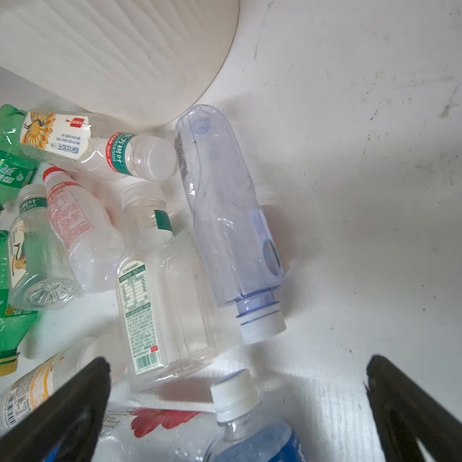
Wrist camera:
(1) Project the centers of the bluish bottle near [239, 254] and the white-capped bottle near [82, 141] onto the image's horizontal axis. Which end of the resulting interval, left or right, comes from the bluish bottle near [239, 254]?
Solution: right
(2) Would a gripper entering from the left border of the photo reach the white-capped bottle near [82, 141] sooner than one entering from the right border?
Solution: yes
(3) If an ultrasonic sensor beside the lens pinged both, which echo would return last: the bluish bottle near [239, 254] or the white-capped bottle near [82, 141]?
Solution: the white-capped bottle
